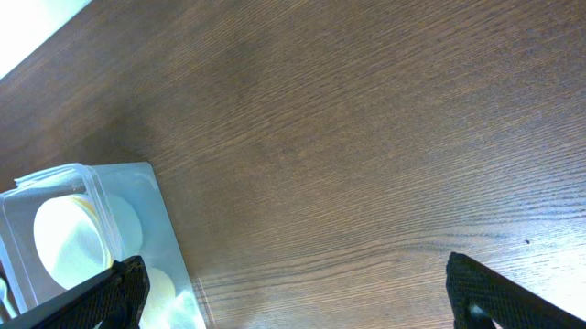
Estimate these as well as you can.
The along-axis distance from the fingertips to the container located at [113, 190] works out to 0.207 meters.
